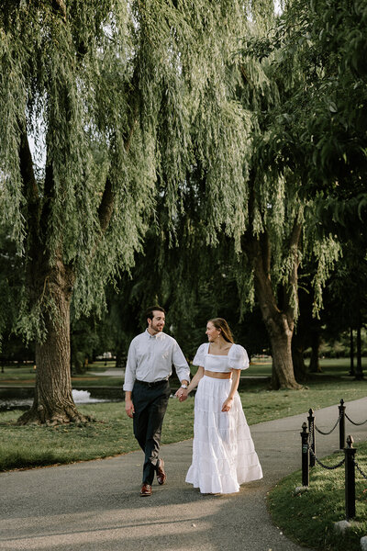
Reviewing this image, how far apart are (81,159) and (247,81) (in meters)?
10.5

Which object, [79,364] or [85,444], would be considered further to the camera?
[79,364]

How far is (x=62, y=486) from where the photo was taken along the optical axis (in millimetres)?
7195

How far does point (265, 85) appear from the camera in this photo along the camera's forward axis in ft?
65.4

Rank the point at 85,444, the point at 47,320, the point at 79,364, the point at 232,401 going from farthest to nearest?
the point at 79,364, the point at 47,320, the point at 85,444, the point at 232,401

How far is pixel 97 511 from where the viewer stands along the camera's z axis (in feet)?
19.6

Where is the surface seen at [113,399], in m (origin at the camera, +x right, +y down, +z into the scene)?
(-2.84, 5.00, 24.52)

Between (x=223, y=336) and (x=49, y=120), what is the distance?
20.1ft

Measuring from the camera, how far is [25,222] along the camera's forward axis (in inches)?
482

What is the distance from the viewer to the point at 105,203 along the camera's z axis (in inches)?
511

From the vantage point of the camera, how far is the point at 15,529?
544 centimetres

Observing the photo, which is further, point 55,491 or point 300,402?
point 300,402

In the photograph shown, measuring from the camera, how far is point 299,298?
3142 centimetres

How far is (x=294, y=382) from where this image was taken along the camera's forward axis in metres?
24.2

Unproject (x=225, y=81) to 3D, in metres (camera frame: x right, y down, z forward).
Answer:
(1.01, -4.71, 14.69)

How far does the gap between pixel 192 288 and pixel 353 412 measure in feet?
33.3

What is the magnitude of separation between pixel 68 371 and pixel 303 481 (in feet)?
25.1

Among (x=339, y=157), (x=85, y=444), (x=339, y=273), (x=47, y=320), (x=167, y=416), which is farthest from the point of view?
(x=339, y=273)

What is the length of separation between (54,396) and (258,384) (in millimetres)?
20617

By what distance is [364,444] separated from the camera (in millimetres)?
9336

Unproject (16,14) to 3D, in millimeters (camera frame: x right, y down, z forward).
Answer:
(-3004, -4708, 10922)

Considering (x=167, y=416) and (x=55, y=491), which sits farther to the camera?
(x=167, y=416)

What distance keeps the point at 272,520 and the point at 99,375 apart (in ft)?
143
